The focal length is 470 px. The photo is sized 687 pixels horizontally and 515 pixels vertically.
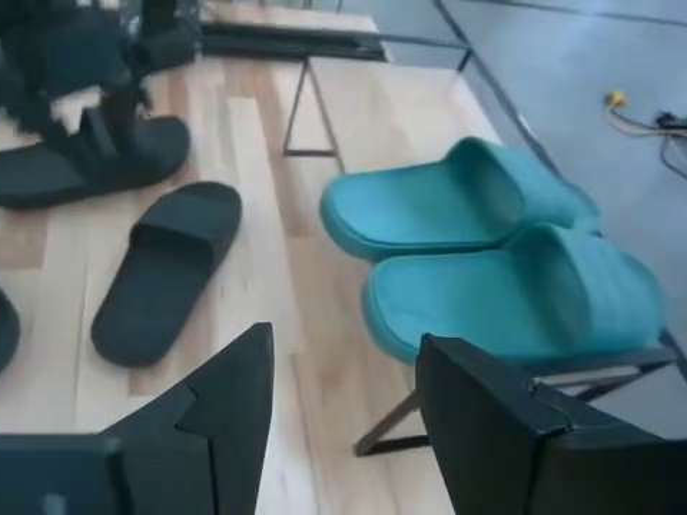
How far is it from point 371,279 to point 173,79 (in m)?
0.526

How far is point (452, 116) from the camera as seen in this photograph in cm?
53.6

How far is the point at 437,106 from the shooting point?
0.542 m

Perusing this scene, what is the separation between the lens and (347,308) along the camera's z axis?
524mm

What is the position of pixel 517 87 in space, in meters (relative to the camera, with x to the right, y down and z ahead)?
(0.987, -0.970, 2.745)

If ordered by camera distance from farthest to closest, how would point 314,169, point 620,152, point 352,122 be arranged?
1. point 620,152
2. point 314,169
3. point 352,122

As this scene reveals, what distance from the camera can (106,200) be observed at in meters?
0.520

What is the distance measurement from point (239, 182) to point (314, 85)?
159 millimetres

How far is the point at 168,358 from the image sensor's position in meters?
0.434

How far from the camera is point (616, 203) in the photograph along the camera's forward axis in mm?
2304

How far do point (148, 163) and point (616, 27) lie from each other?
13.667 feet

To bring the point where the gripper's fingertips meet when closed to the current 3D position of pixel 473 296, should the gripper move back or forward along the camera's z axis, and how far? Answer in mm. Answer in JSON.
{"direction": "forward", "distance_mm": 244}

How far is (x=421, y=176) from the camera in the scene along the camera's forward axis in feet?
1.375

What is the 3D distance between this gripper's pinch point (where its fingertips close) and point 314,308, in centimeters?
40.6

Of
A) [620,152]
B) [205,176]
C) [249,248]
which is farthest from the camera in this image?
[620,152]

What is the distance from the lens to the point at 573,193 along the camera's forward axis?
426 mm

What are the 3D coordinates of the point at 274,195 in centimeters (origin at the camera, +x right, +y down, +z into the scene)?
(-9.0, -8.0, 59.4)

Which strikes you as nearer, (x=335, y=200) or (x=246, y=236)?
(x=335, y=200)

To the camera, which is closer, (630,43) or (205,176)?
(205,176)

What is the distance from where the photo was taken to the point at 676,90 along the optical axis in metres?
3.197

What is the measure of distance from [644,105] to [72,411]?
3481 millimetres

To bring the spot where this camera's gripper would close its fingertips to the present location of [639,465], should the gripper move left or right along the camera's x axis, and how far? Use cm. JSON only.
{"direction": "right", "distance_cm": 2.8}

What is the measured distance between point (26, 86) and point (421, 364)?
34.5 cm

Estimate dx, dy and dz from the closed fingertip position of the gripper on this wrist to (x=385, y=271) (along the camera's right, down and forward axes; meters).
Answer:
(0.029, -0.009, 0.229)

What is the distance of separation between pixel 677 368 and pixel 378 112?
181.2cm

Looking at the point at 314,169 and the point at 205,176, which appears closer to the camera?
the point at 205,176

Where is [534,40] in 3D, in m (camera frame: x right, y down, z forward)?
(1.255, -1.434, 3.177)
